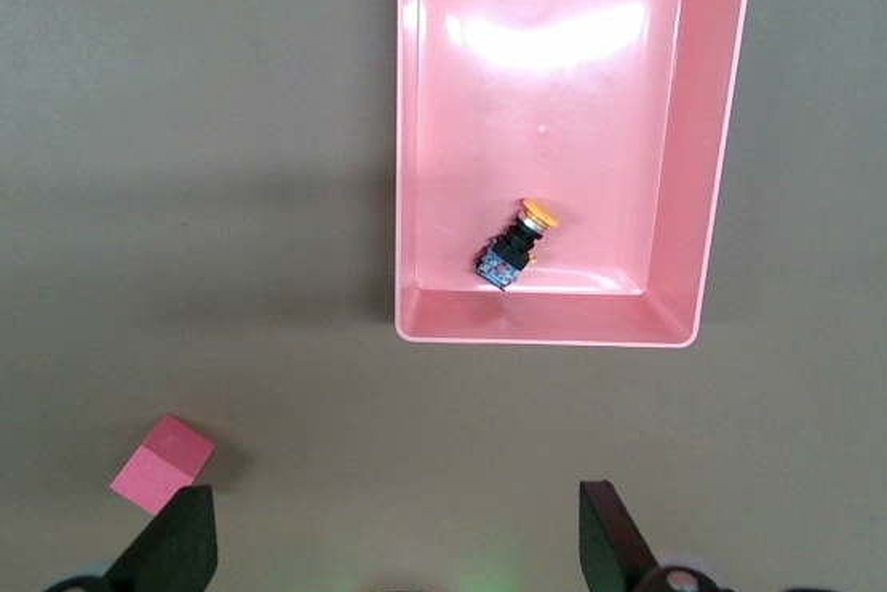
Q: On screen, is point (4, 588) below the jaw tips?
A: yes
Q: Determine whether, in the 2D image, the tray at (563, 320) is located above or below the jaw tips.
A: above
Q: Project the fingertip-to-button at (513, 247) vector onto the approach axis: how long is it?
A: 38.9 centimeters
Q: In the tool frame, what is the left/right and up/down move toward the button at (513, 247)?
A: right 8.1 centimeters, up 3.2 centimeters
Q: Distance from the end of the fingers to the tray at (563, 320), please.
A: 39.0 centimeters
